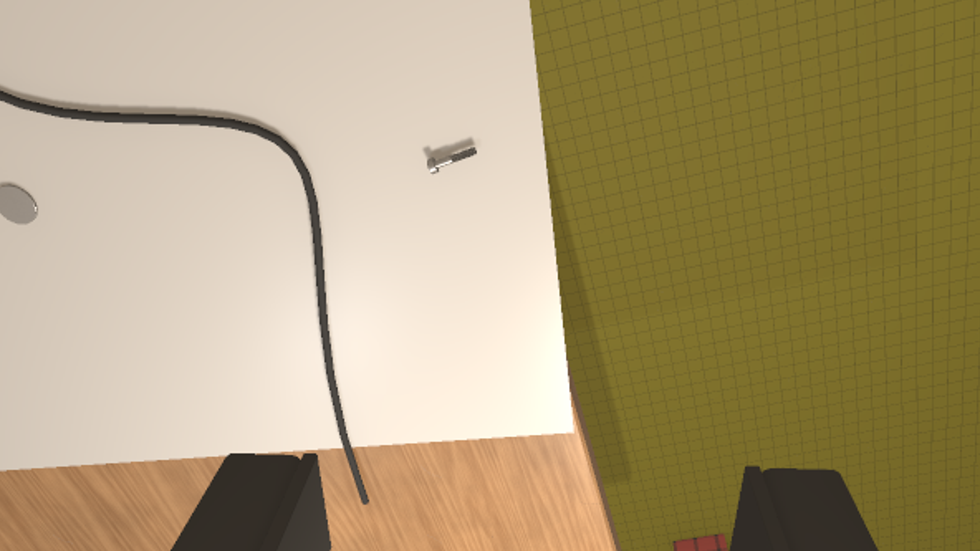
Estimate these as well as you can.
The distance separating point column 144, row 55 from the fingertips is 36.2 cm.
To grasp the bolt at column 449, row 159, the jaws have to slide left.
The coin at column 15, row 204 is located 42.3 cm from the end effector's fingertips.
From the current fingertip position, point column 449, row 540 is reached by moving 6.2 cm to the left, 30.4 cm down and 32.2 cm forward.
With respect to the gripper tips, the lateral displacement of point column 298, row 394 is 14.9 cm to the left.
